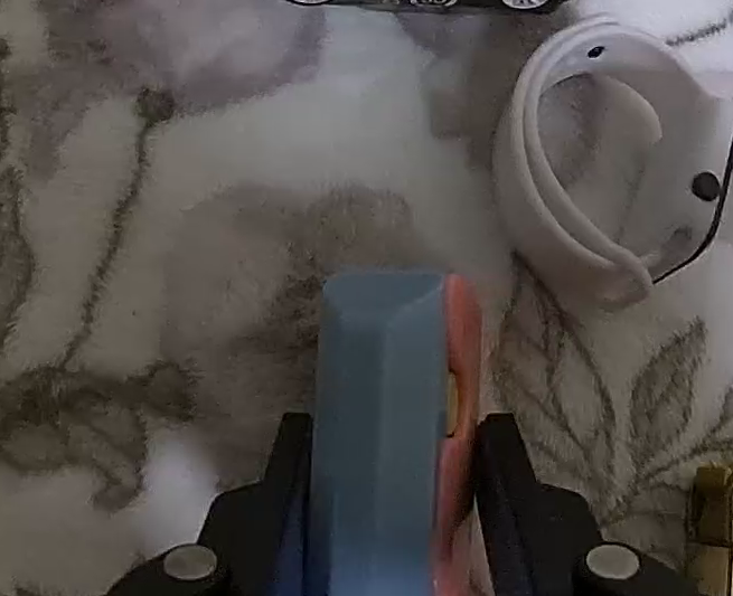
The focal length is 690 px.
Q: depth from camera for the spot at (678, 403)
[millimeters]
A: 140 millimeters
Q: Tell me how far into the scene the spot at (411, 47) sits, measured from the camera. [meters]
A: 0.143 meters
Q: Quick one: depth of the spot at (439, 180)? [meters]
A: 0.139 meters
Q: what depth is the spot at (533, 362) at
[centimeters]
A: 13.6 centimeters
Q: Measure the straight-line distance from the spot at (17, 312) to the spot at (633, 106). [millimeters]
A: 142 millimeters
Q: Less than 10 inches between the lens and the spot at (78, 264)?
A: yes
